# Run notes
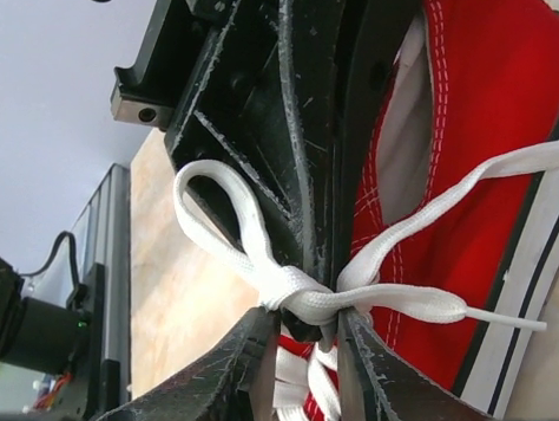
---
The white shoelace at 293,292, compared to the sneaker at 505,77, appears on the left side in the image.
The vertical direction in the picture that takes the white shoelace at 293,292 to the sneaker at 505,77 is up.
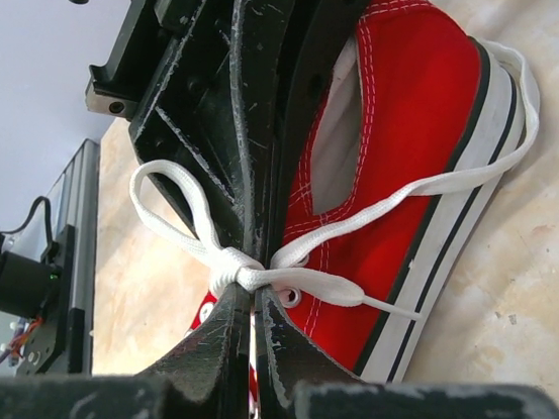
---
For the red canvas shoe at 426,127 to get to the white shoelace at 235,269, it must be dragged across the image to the left.
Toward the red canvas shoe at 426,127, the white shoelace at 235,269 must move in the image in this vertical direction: up.
